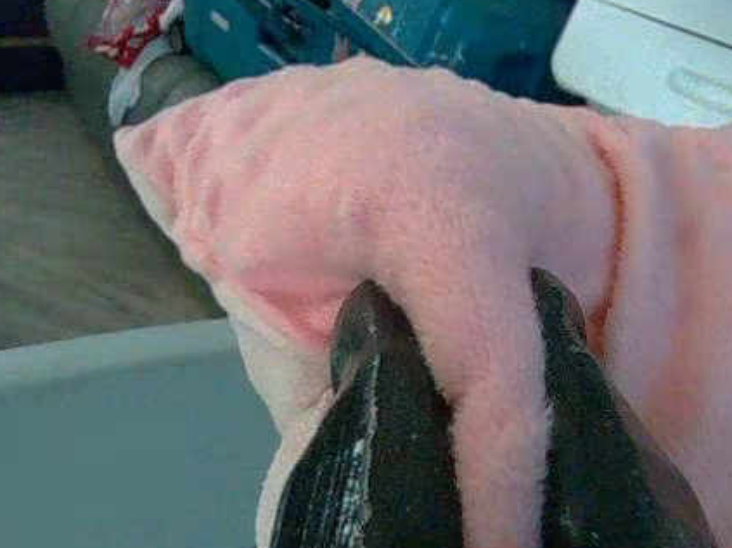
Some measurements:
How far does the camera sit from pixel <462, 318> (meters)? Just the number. 0.069
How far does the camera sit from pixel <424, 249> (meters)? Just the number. 0.075
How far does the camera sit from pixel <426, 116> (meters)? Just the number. 0.092
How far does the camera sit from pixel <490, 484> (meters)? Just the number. 0.061
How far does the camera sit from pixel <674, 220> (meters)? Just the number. 0.115
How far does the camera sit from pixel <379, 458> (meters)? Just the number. 0.060
